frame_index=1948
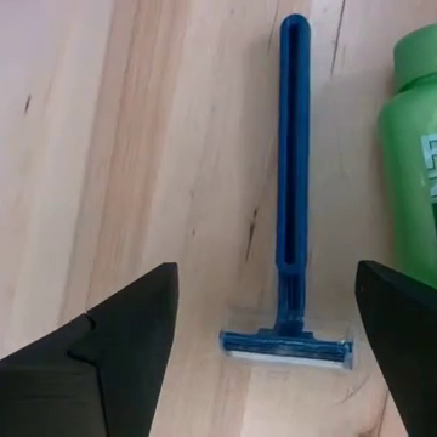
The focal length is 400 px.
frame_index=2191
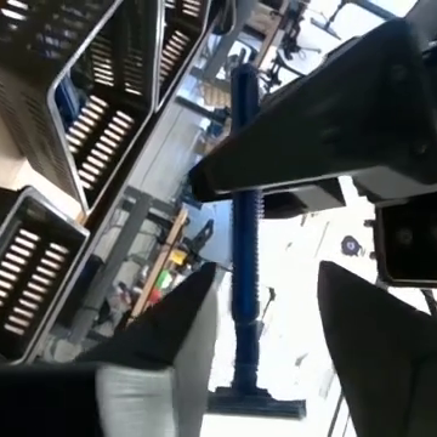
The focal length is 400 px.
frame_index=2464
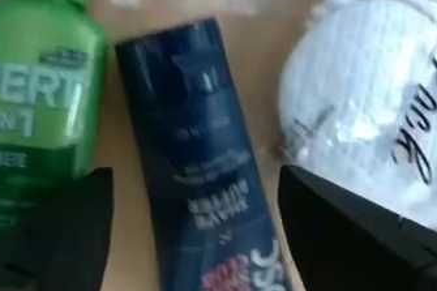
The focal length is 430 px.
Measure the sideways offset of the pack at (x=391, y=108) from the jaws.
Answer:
Measured sideways from the fingers, the position of the pack at (x=391, y=108) is 5.3 centimeters right.
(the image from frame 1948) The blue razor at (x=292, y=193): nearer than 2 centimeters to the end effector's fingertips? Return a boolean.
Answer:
False
